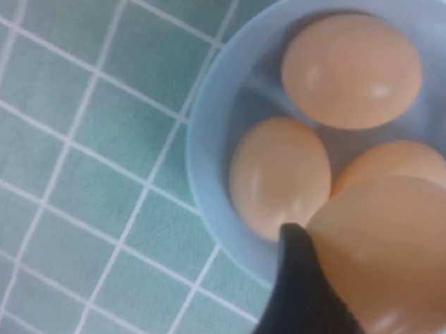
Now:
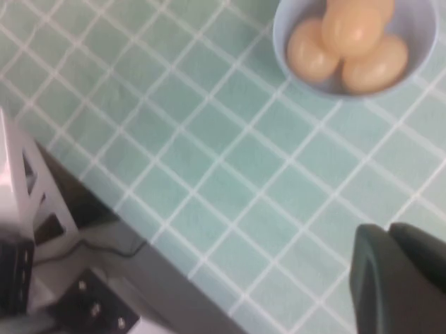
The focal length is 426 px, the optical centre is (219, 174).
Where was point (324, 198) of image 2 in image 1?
out of view
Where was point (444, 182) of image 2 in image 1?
out of view
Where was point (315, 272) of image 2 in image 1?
out of view
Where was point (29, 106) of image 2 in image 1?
out of view
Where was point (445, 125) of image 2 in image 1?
out of view
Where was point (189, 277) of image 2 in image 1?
out of view
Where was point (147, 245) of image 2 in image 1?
out of view
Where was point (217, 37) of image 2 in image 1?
[104, 146]
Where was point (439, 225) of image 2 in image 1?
out of view
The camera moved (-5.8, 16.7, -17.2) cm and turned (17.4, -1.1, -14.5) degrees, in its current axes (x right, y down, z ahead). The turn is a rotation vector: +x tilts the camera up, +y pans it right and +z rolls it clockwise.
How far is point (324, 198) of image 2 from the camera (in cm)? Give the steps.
Match in image 1: out of view, so can't triangulate
Estimated depth ≈ 36.0 cm
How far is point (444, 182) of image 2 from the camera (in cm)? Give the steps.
Match in image 1: out of view, so can't triangulate
Estimated depth ≈ 34.1 cm
